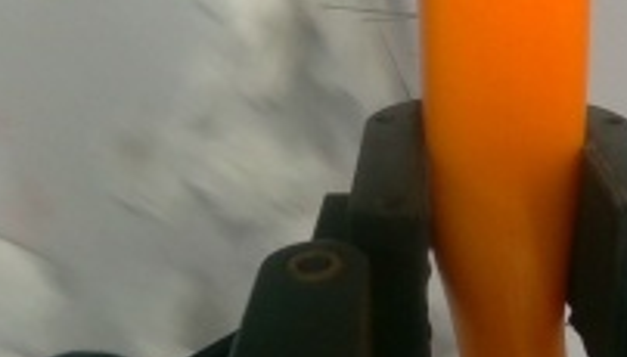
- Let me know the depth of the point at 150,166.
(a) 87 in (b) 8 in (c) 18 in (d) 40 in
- (b)
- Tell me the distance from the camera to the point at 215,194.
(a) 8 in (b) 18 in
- (a)
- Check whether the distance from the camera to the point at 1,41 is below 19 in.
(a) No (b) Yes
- (b)
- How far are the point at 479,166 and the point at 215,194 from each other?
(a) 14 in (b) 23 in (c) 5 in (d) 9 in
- (c)
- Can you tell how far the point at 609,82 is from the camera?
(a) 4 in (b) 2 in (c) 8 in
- (c)
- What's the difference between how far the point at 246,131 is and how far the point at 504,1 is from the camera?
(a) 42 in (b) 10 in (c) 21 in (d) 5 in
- (d)
